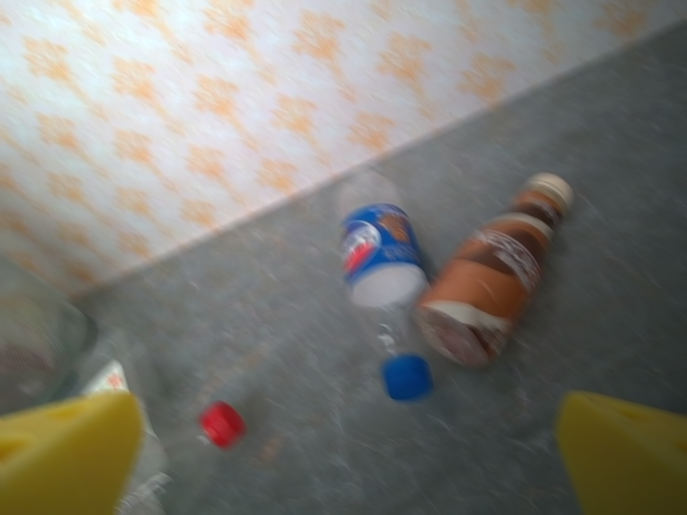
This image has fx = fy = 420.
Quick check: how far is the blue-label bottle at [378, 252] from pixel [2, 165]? 568 mm
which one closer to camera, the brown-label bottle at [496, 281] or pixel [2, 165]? the brown-label bottle at [496, 281]
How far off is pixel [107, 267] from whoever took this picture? 712 mm
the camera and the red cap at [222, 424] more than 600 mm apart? no
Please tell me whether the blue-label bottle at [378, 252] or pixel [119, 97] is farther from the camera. pixel [119, 97]
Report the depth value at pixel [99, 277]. 729 mm
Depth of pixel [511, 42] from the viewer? 437 mm
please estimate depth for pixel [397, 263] 324 mm
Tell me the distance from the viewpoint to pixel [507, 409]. 263 mm
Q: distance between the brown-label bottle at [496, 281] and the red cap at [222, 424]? 225 mm
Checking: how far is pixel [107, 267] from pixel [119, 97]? 331 mm
